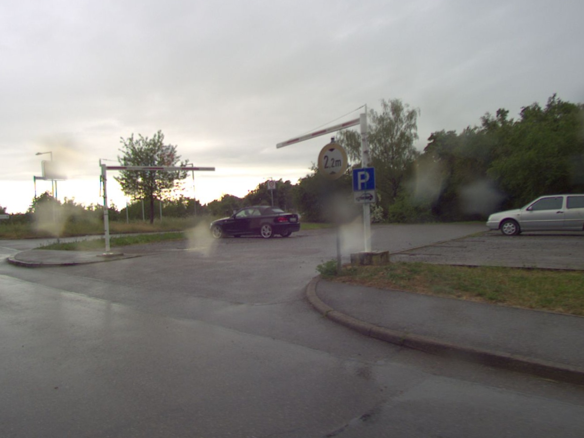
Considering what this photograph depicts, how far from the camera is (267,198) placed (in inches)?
2960

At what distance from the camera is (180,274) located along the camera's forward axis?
9.18 metres

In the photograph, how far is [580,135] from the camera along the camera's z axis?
2476 centimetres

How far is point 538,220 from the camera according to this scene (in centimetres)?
1705

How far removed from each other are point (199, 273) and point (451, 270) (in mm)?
4486

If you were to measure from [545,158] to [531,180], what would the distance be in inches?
74.3

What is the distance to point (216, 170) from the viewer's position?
1334 cm

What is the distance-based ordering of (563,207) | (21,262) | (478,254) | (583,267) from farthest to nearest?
1. (563,207)
2. (21,262)
3. (478,254)
4. (583,267)

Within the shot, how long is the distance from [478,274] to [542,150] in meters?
20.5

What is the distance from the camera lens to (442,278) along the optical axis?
719 centimetres

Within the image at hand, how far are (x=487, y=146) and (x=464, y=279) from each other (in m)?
27.0

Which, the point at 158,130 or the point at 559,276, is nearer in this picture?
the point at 559,276

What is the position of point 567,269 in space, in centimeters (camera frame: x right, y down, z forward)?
(392, 69, 715)

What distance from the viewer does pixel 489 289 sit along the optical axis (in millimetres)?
6554

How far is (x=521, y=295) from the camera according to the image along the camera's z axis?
6.24 m

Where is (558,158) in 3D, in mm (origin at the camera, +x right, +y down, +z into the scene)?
(13358, -2999, 25017)

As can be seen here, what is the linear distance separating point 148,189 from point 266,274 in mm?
30517

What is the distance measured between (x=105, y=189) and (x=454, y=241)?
10.5 metres

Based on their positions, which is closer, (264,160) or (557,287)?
(557,287)

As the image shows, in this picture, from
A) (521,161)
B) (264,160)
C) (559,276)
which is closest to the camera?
(559,276)

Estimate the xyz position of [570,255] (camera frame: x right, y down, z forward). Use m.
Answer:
(5.44, 0.68, 9.83)

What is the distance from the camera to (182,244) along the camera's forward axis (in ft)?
56.4

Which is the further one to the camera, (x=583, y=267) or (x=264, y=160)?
(x=264, y=160)
